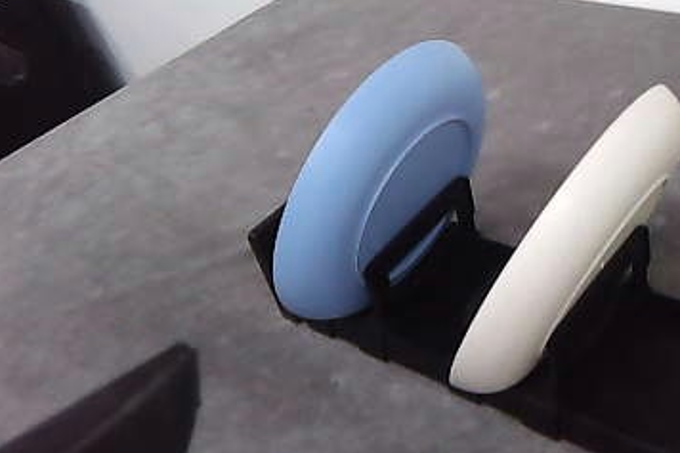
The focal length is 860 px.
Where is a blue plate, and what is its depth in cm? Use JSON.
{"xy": [405, 134], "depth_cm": 49.3}
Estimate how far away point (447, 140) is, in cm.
54.4
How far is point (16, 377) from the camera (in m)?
0.624
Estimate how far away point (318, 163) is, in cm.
46.7
